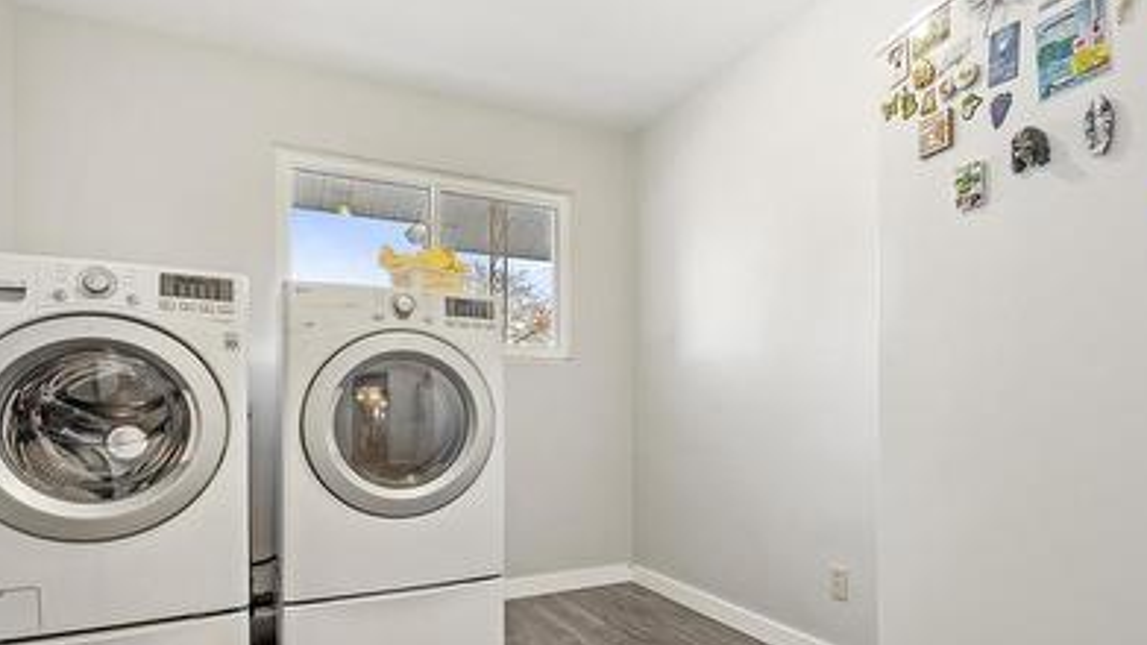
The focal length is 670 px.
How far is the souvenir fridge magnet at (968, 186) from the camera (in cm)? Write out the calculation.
Edges: (970, 160), (970, 211)
Physical size ~ 8.5 cm
Size in the image = 211 - 160 = 51 px
Depth = focal length * physical size / size in the image = 670 * 8.5 / 51 = 111.7 cm
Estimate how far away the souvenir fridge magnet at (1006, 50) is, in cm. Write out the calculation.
Edges: (1005, 24), (1003, 84)
Physical size ~ 9.5 cm
Size in the image = sqrt((1005 - 1003)**2 + (84 - 24)**2) = 60 px
Depth = focal length * physical size / size in the image = 670 * 9.5 / 60 = 106.1 cm
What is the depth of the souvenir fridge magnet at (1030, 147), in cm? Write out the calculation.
Edges: (1025, 126), (1025, 172)
Physical size ~ 7.0 cm
Size in the image = 172 - 126 = 46 px
Depth = focal length * physical size / size in the image = 670 * 7.0 / 46 = 102.0 cm
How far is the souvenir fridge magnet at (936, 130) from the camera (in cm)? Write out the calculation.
Edges: (936, 110), (936, 155)
Physical size ~ 8.0 cm
Size in the image = 155 - 110 = 45 px
Depth = focal length * physical size / size in the image = 670 * 8.0 / 45 = 119.1 cm
